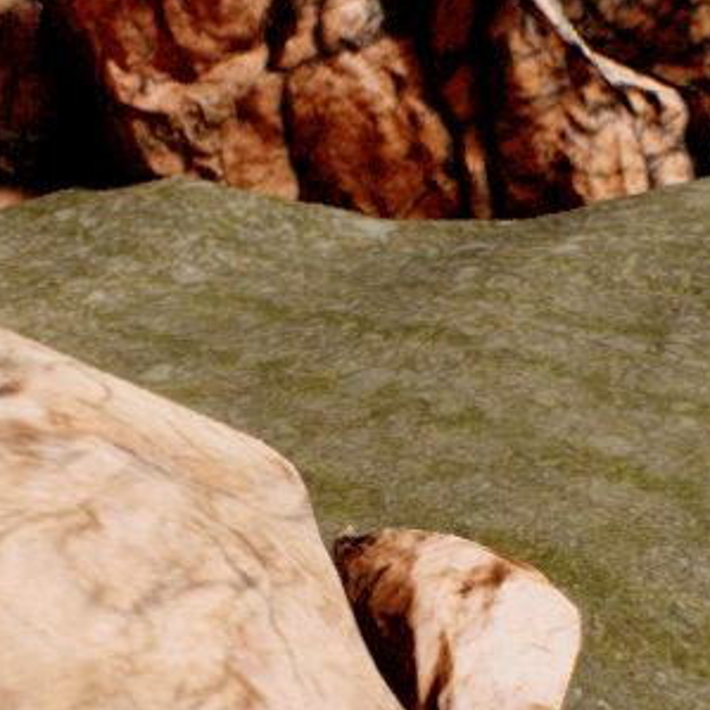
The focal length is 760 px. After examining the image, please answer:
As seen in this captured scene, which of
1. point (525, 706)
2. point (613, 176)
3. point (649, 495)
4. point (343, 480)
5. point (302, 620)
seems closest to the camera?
point (525, 706)

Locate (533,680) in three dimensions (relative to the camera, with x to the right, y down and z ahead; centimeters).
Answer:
(178, 325, 706)

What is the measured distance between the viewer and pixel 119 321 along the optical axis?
20318 millimetres

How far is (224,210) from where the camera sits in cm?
2792

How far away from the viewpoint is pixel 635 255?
22.3 m

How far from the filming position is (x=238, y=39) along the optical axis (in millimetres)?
30654

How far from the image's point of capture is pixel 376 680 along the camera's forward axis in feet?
24.0

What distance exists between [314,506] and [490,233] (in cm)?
1844

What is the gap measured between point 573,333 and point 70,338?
471 inches

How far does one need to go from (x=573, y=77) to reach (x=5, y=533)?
87.3 feet

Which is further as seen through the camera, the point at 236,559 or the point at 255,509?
the point at 255,509

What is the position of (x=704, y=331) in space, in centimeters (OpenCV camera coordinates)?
(798, -47, 1721)

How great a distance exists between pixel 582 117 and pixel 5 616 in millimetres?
27270

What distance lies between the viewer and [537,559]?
30.5ft

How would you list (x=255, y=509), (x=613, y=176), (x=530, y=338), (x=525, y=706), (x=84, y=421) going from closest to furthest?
(x=525, y=706) → (x=84, y=421) → (x=255, y=509) → (x=530, y=338) → (x=613, y=176)

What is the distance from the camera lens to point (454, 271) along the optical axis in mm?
22551

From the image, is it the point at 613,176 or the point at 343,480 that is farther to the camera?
the point at 613,176

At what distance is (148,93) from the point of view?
101ft

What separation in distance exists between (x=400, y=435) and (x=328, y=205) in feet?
59.9

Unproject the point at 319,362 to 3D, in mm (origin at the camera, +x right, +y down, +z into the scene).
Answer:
(-730, 257, 16688)

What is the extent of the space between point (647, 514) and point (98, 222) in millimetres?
22185

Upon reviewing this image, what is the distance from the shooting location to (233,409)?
14767 millimetres
